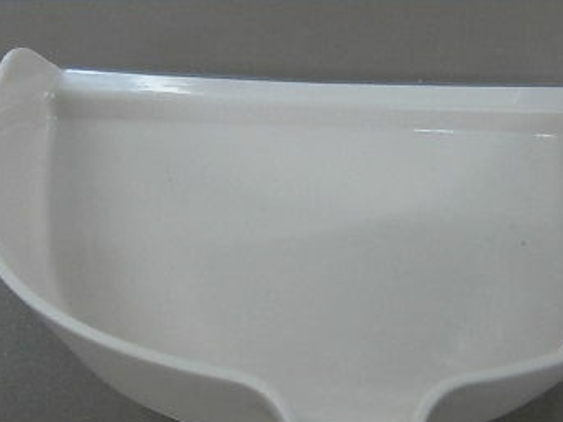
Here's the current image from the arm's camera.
Estimate the distance from the camera to point column 419, row 143.
30.4 cm.
Work out how far point column 334, row 381 is from the camera's viewpoint.
25.8 cm.
Please determine whether point column 409, row 89 is closer to the camera than point column 266, row 389. True or false?
False.
How far off is point column 384, row 243 from point column 334, row 381?
5.7 cm.
